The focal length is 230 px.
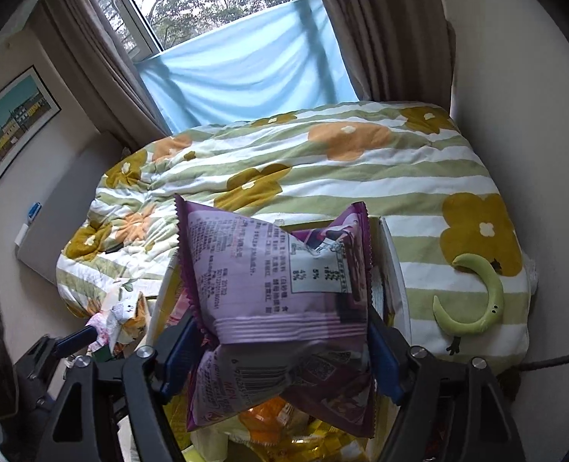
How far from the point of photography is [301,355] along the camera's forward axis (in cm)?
7.4

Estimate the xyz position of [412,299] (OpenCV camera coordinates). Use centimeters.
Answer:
(27.8, 14.6, 43.7)

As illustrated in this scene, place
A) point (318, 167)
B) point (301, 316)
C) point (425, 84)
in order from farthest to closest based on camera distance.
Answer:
point (425, 84) → point (318, 167) → point (301, 316)

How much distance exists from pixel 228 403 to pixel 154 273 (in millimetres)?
796

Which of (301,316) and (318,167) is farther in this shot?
(318,167)

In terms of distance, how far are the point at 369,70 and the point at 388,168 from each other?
629 millimetres

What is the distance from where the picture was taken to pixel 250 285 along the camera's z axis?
0.270ft

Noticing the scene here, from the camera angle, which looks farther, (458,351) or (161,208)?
(161,208)

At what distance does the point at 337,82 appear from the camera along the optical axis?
44.36 inches

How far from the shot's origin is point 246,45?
100.1 centimetres

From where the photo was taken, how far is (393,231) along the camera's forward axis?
54.5 centimetres

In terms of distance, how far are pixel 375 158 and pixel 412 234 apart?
31.0 cm

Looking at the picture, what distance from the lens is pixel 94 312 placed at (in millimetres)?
781

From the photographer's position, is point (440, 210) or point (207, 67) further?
point (207, 67)

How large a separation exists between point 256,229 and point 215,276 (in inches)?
1.02

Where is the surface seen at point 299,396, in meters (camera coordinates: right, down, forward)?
(0.007, 0.073, 0.084)

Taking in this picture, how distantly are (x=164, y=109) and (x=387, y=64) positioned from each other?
143.1 cm

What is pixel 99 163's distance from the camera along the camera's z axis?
1.17m

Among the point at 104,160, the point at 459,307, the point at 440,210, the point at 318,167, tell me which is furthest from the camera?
the point at 104,160

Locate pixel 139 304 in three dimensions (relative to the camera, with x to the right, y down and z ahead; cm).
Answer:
(-27.3, 13.5, 36.4)

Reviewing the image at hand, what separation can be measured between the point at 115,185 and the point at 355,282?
141.6 centimetres

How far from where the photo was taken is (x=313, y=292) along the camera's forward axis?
0.08 meters

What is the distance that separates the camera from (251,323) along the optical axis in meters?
0.07
